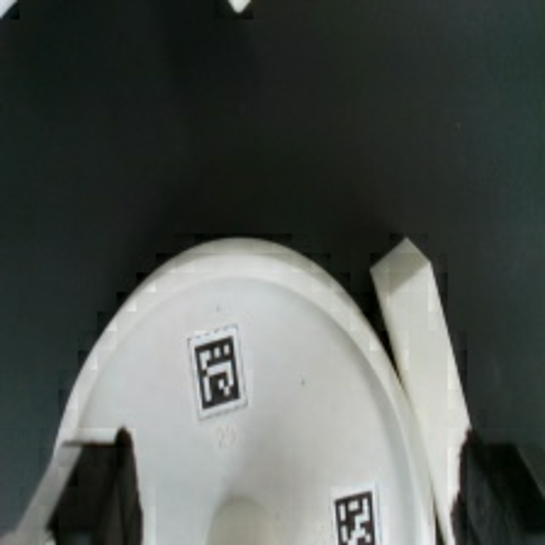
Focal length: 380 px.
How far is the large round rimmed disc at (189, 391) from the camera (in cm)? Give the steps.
Physical size ≈ 15.8 cm
Endpoints: (74, 391), (400, 391)
Size in pixels = 400 - 74 = 326 px
Distance = focal length · physical size / size in pixels = 380 · 15.8 / 326 = 18.4 cm
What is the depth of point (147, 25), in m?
0.18
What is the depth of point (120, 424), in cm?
20.3
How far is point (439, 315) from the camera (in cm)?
17.0
